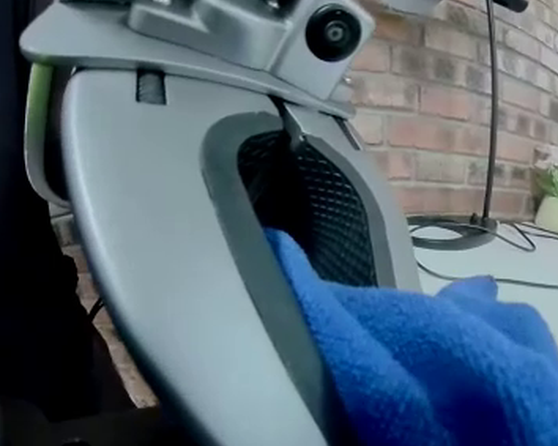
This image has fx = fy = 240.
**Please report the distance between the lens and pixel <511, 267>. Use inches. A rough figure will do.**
7 in

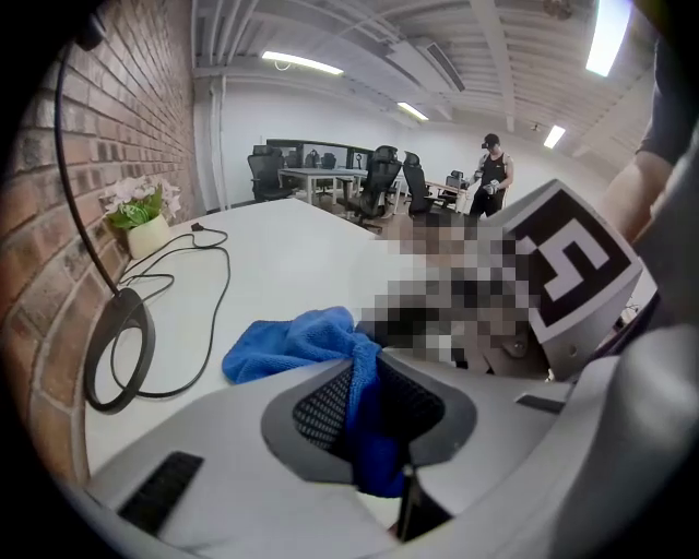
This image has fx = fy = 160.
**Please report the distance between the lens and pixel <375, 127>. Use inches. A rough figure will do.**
141 in

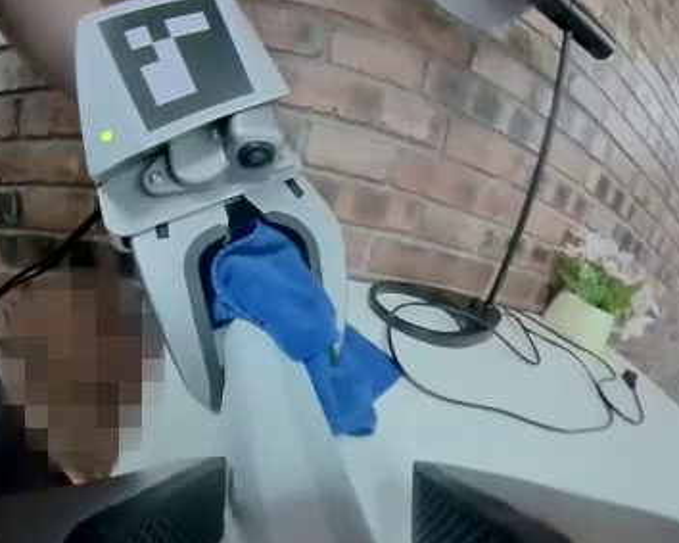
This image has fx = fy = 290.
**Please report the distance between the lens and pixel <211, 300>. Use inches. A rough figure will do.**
5 in

